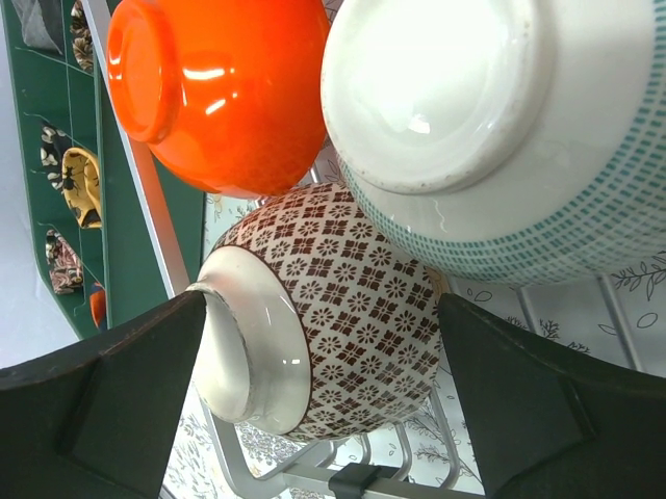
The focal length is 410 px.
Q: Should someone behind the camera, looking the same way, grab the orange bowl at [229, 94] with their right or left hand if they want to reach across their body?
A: right
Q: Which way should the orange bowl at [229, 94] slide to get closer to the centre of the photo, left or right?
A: right
